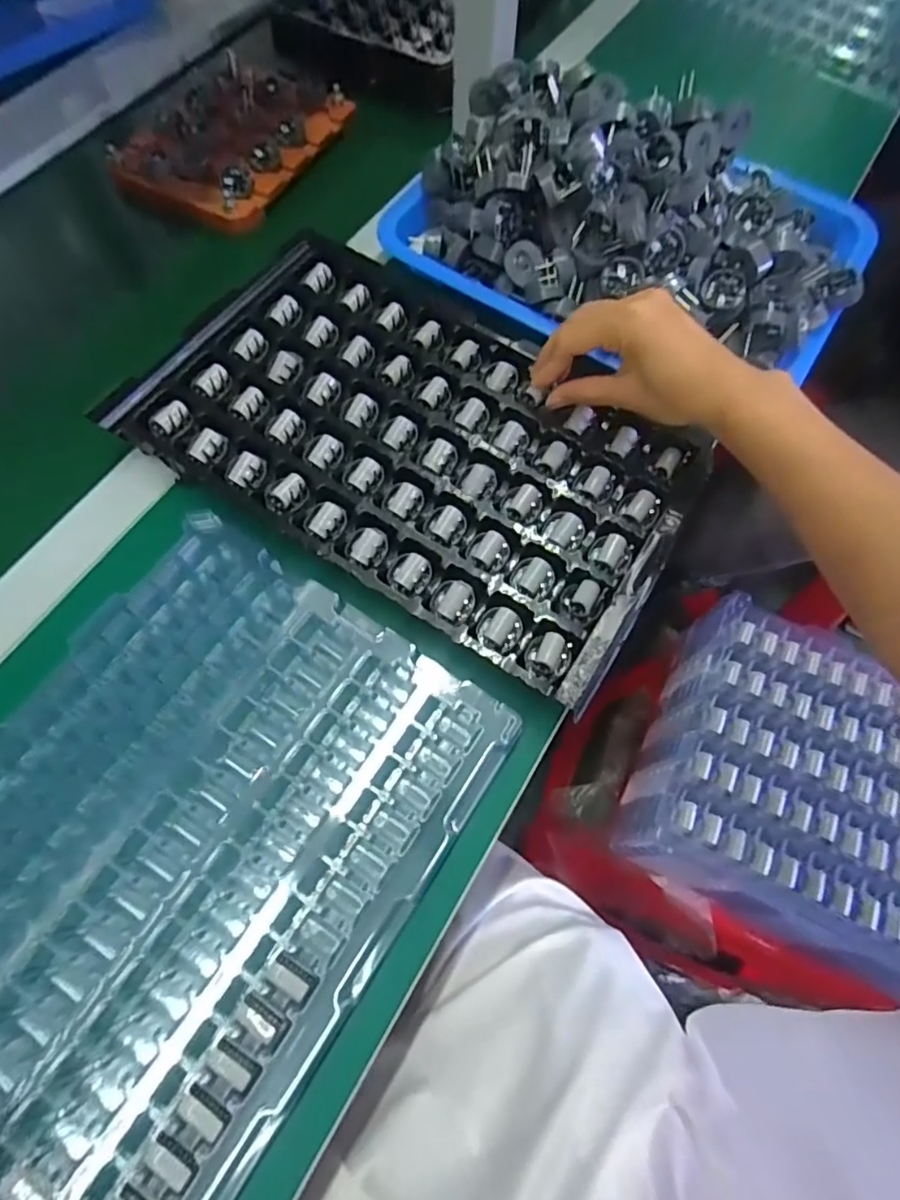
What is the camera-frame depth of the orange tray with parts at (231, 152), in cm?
52.0
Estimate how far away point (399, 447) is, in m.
0.372
